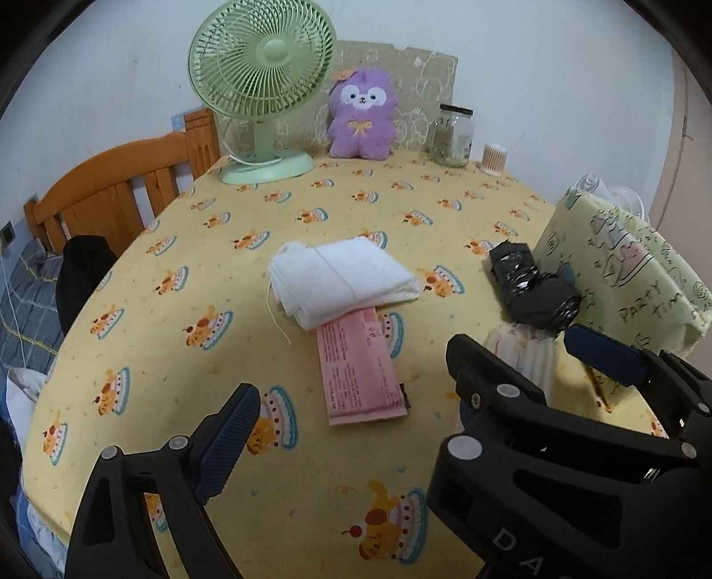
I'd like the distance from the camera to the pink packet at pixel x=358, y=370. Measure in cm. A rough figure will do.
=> approx. 14 cm
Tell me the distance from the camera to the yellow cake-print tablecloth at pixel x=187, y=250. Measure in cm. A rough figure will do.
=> approx. 24 cm
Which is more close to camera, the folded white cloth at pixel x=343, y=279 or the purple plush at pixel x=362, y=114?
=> the folded white cloth
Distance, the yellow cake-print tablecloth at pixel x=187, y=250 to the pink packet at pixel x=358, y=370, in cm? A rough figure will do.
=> approx. 22 cm
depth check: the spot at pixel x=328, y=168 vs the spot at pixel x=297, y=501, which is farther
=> the spot at pixel x=328, y=168
